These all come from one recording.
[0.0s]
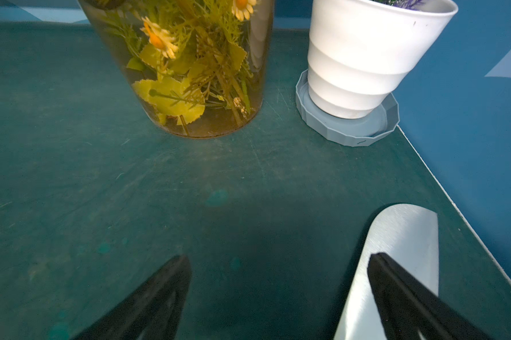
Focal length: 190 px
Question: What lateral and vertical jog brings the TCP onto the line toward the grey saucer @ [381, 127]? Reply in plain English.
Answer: 13.9 cm to the right and 1.4 cm up should do it.

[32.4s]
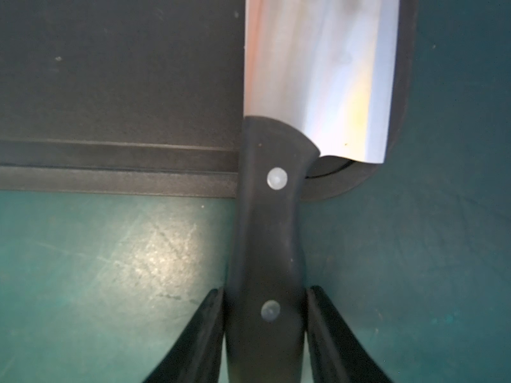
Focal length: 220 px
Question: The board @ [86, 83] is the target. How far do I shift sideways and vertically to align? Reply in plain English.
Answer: 7.8 cm to the left and 8.4 cm up should do it.

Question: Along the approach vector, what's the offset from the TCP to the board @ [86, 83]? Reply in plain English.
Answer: I'd say 3.7 cm.

